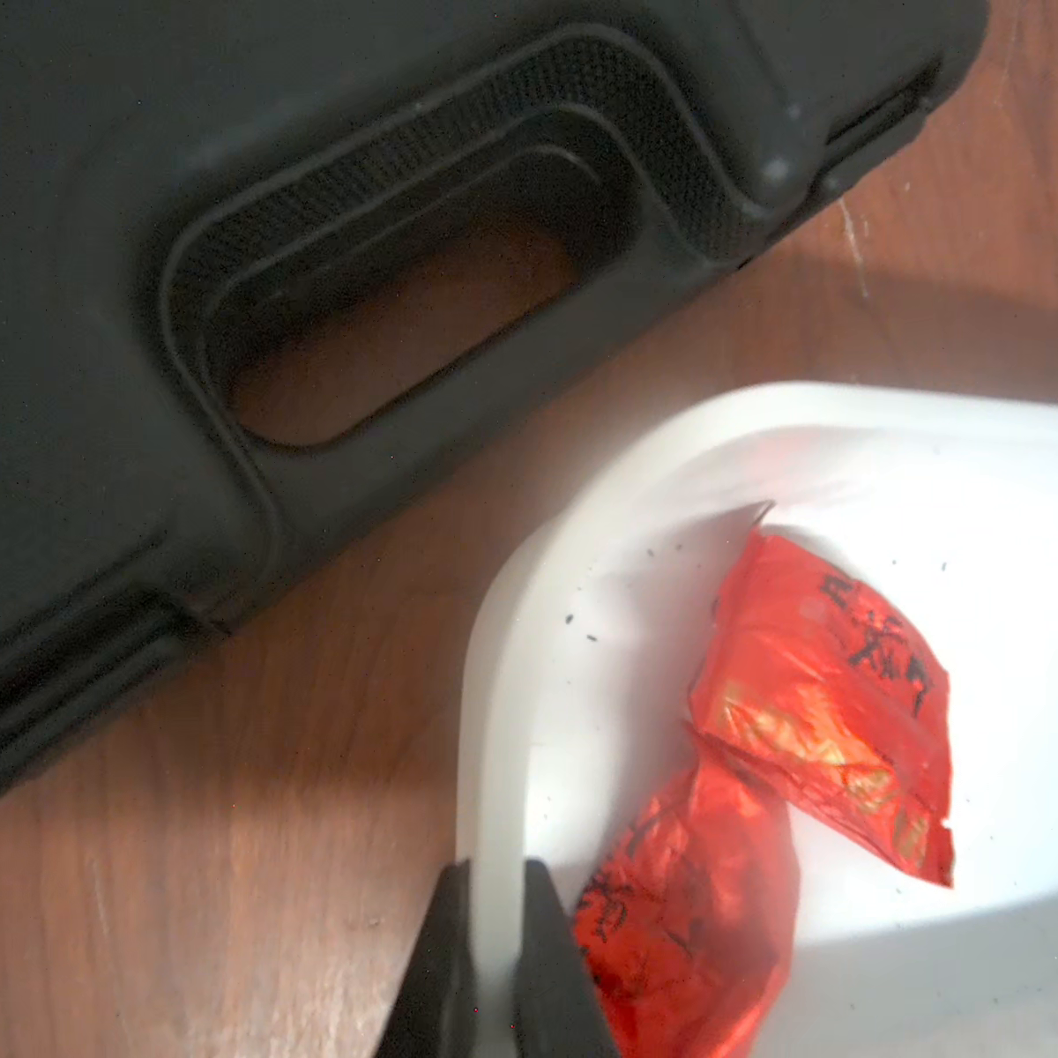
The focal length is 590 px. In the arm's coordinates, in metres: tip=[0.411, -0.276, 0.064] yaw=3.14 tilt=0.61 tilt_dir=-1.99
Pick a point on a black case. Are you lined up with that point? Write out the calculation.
Black case: pixel (7, 214)
Spot straight below the gripper: (444, 786)
Error right in the image ≈ -0.064 m
Error up in the image ≈ 0.085 m
Image right, in the arm's axes = (cos(yaw), sin(yaw)) = (cos(3.14), sin(3.14)) = (-1.000, 0.002)
Image up, in the arm's axes = (-sin(yaw), cos(yaw)) = (-0.002, -1.000)
Move = error right × image right + error up × image up = -0.064 × (-1.000, 0.002) + 0.085 × (-0.002, -1.000) = (0.064, -0.085) m
Goal = tip + move = (0.411, -0.276) + (0.064, -0.085) = (0.475, -0.361) m
Distance to move = √(0.064² + (-0.085)²) = 0.106 m
Lined up (within 0.02 m)? 0.106 ≥ 0.02, so no
